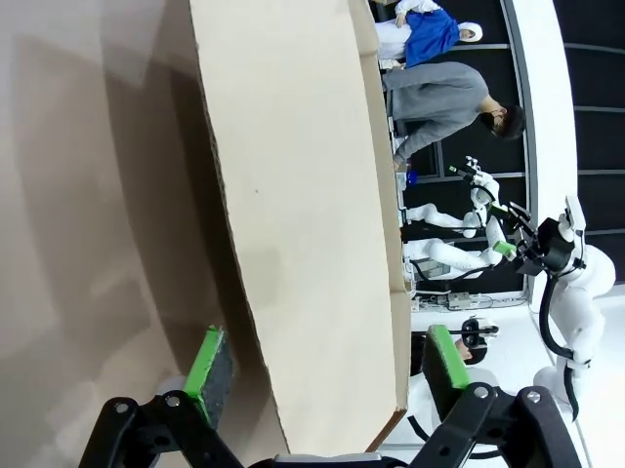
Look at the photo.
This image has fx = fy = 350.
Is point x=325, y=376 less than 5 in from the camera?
No.
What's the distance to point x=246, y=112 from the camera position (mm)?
137 mm.
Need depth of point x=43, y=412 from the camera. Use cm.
9.4 cm.
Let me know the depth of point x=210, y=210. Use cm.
22.1 cm.
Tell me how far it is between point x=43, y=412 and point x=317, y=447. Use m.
0.152 m.
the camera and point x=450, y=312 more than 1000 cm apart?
No.
